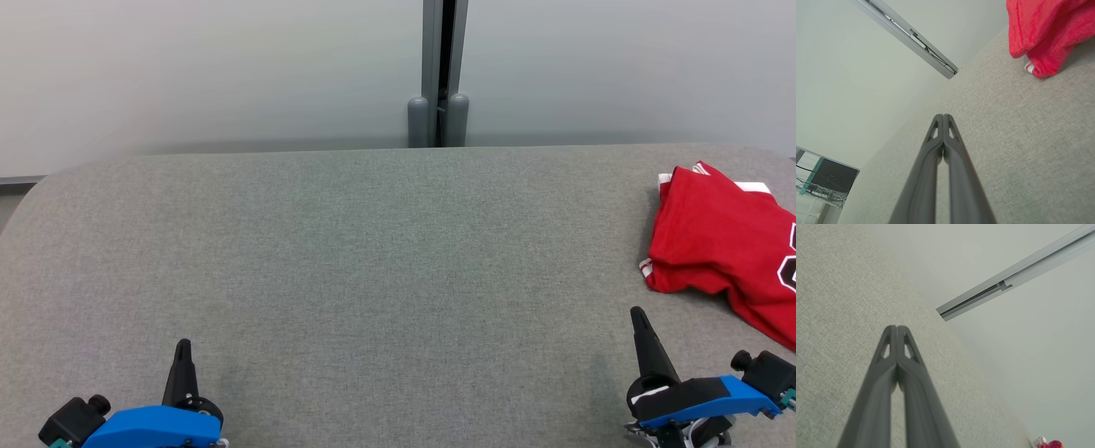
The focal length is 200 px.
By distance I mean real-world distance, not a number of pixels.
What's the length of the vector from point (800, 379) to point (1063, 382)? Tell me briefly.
Around 1010 mm, point to point.
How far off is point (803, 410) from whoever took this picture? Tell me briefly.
It's roughly 126 mm from the lens.
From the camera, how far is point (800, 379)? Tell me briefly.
The depth is 131 mm.
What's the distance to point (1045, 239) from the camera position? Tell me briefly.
Around 623 mm.
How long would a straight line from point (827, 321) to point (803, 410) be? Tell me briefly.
roughly 78 mm
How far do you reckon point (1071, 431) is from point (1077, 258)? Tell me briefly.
Approximately 850 mm.
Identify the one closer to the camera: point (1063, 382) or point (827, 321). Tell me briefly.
Point (827, 321) is closer to the camera.
